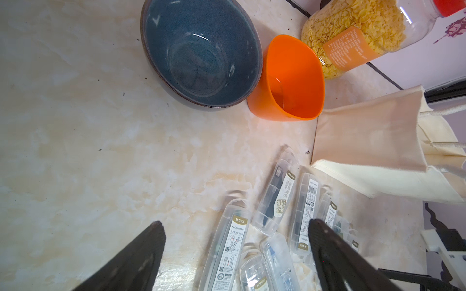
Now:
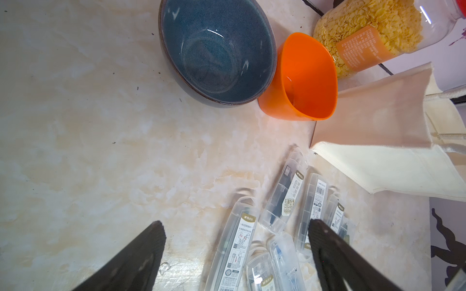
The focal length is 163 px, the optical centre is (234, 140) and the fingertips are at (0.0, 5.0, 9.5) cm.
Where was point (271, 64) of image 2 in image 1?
[257, 66]
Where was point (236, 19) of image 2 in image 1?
[221, 23]
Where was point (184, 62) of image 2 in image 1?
[170, 66]
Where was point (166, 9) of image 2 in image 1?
[147, 15]
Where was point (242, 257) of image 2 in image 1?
[234, 260]
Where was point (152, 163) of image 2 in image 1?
[140, 169]
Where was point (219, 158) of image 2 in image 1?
[208, 161]
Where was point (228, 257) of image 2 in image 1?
[220, 260]
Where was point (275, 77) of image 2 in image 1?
[261, 79]
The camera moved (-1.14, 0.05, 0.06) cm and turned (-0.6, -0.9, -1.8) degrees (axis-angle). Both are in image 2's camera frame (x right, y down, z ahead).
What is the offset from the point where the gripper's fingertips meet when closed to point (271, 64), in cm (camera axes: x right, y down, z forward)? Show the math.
Match in image 1: (257, 66)
Lens distortion: small
Without the rotation = (257, 66) rotated by (0.6, 0.9, 1.8) degrees = (262, 65)
Disparity in x = 262 - 271 = -9 px, too small to triangulate
Depth by eye: about 20.7 cm
Right of the camera: about 4.6 cm
Down from the camera: about -9.0 cm
Offset = (right, down, depth) - fingertips = (4.6, -9.0, 20.7) - (0.0, 5.0, 9.5) = (4.6, -14.0, 11.2) cm
Would closing now pinch that exact spot? no
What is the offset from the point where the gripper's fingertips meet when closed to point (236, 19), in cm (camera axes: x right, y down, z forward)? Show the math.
Match in image 1: (221, 23)
Lens distortion: small
Without the rotation = (221, 23) rotated by (0.6, 0.9, 1.8) degrees = (227, 20)
Disparity in x = 227 - 236 = -9 px, too small to triangulate
Depth by eye: about 21.6 cm
Right of the camera: about 0.2 cm
Down from the camera: about -14.9 cm
Offset = (right, down, depth) - fingertips = (0.2, -14.9, 21.6) - (0.0, 5.0, 9.5) = (0.2, -19.9, 12.1) cm
Would closing now pinch that exact spot? no
